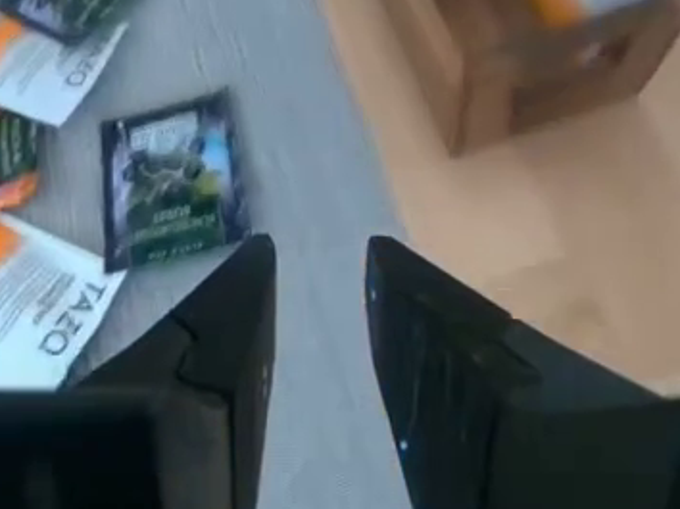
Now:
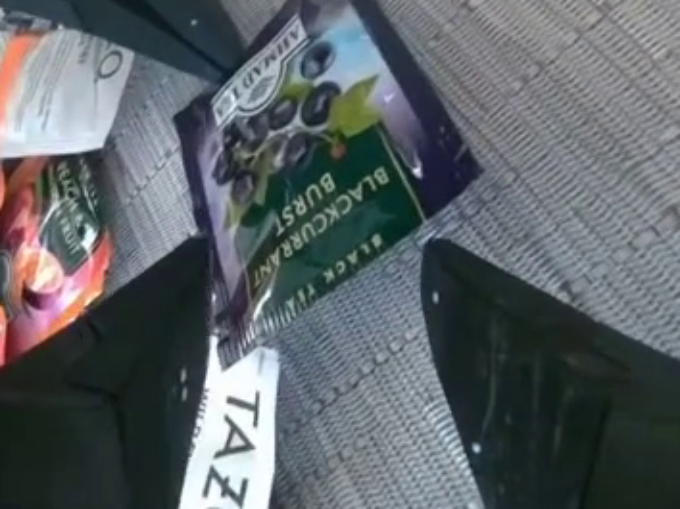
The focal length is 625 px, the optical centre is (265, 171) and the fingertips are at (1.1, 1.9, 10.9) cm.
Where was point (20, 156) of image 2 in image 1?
out of view
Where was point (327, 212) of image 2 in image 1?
[181, 223]
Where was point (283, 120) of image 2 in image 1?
[171, 166]
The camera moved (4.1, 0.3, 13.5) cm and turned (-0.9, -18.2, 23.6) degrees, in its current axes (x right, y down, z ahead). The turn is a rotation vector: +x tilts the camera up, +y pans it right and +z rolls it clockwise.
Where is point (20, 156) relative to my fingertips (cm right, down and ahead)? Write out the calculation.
Same point in image 1: out of view, so can't triangulate
Depth by eye ≈ 21.6 cm
Right of the camera = (x - centre x) * depth / focal length = (20 - 265) * 21.6 / 625 = -8.5 cm
Down from the camera = (y - centre y) * depth / focal length = (156 - 171) * 21.6 / 625 = -0.5 cm
From the fingertips = (right, down, depth) - fingertips = (-8.5, -0.5, 21.6) - (1.1, 1.9, 10.9) = (-9.6, -2.4, 10.7) cm
Between the fingers? no
